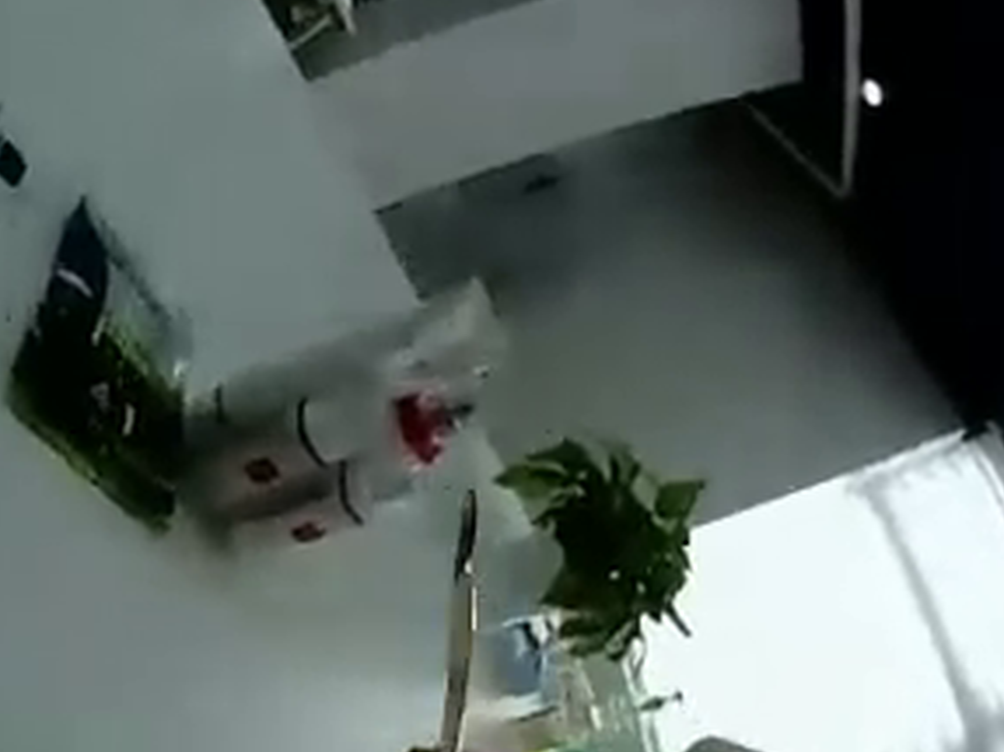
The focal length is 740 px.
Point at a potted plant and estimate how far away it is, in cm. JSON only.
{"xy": [617, 519], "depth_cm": 116.0}
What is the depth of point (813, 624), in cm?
229.1
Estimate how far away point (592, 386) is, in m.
3.020
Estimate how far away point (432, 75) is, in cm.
259.9
